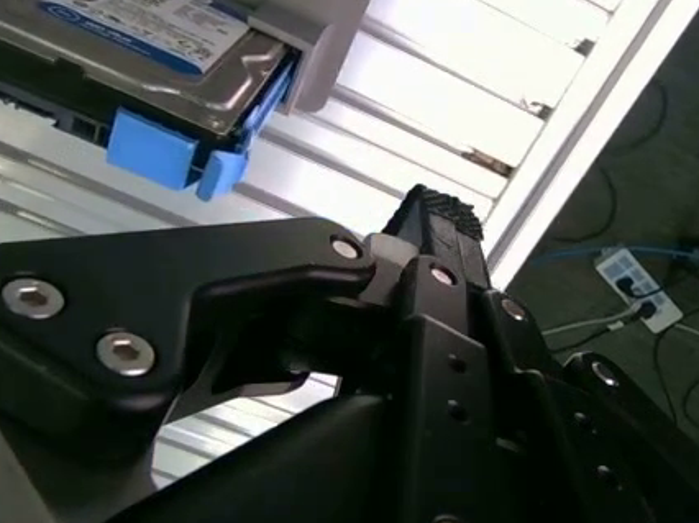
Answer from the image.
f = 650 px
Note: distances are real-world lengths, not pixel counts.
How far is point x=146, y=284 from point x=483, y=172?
around 32 cm
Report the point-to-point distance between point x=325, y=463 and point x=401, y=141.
around 31 cm
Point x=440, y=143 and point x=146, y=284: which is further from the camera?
point x=440, y=143
